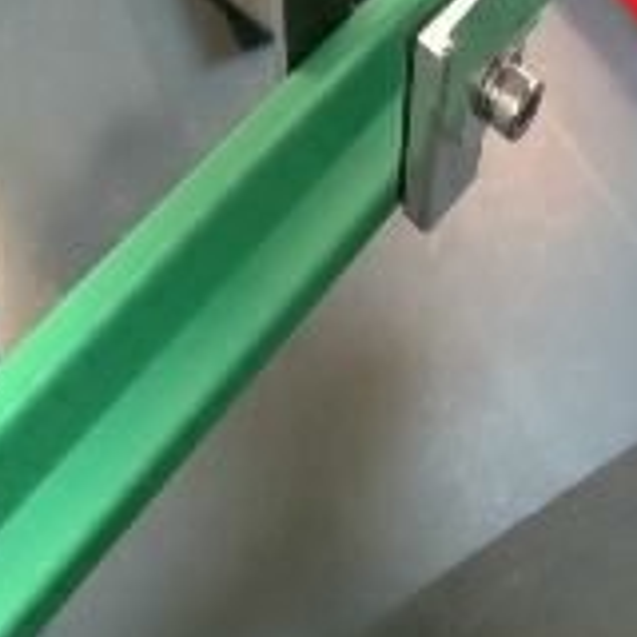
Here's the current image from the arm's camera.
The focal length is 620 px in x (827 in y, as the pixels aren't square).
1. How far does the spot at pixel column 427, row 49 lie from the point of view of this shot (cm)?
11.0
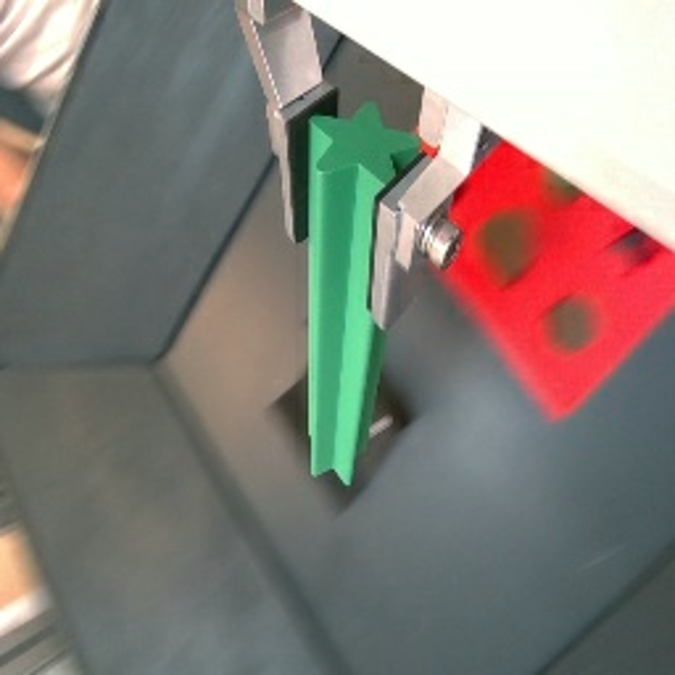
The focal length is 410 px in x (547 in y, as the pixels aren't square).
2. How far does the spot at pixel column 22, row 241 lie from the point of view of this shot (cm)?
49.4
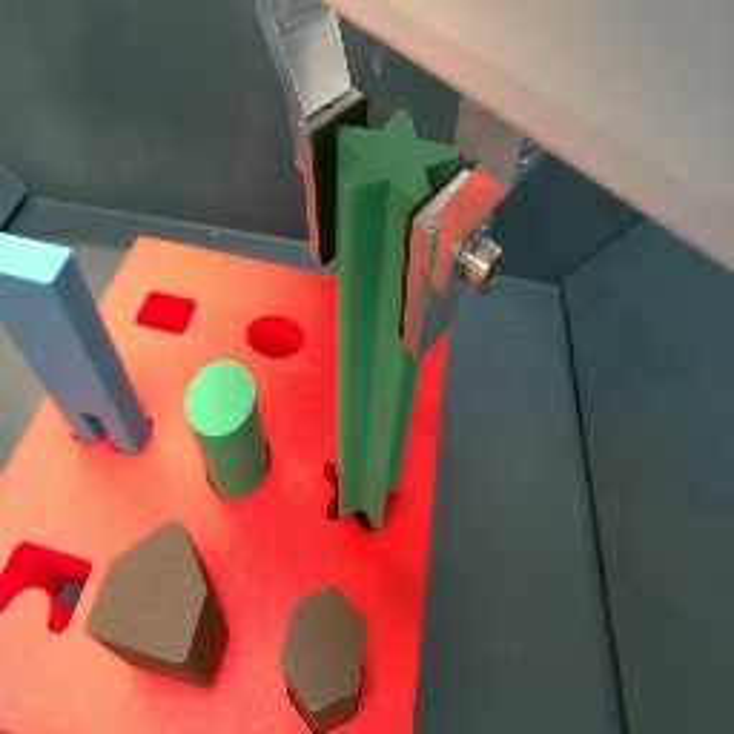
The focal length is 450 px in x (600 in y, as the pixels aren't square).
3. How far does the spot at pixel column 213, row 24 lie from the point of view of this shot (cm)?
32.9
